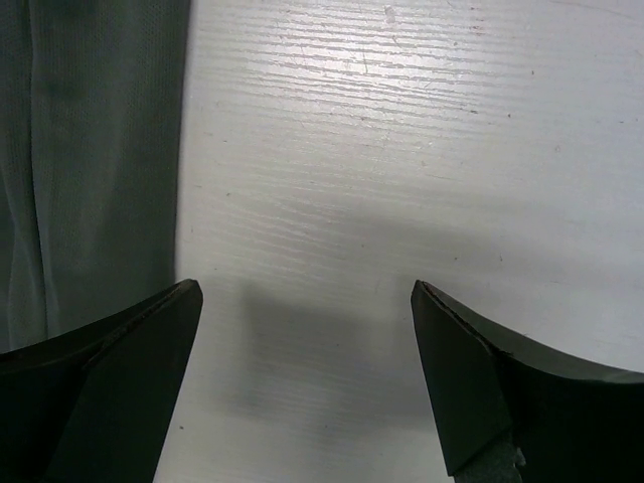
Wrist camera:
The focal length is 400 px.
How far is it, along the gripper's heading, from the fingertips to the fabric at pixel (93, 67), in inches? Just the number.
3.4
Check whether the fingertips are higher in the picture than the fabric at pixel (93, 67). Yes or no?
No
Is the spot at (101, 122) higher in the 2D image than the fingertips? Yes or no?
Yes
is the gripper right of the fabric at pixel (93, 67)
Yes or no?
Yes
